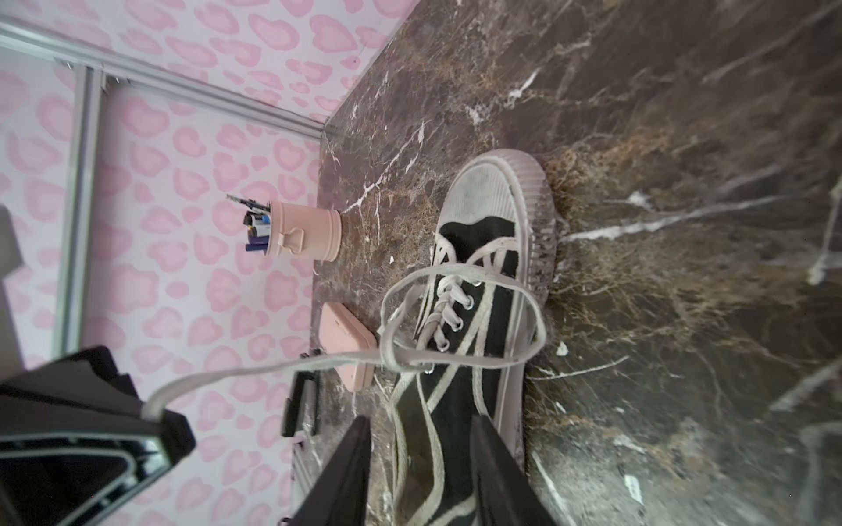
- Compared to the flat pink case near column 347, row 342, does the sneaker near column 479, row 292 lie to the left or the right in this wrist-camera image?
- Right
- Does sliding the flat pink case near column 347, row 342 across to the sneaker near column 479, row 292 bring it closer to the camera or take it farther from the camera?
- Closer
